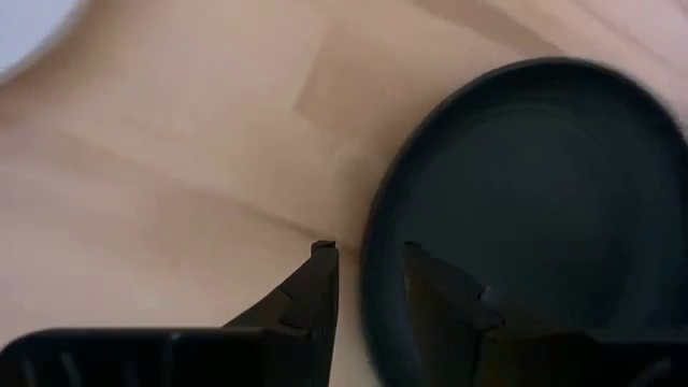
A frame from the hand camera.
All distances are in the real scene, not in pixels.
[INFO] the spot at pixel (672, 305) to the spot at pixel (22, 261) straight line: 13.2 in
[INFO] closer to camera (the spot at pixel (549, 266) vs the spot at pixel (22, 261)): the spot at pixel (22, 261)
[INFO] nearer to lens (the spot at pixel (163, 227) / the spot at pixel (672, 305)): the spot at pixel (163, 227)
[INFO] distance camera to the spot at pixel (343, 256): 6.7 in
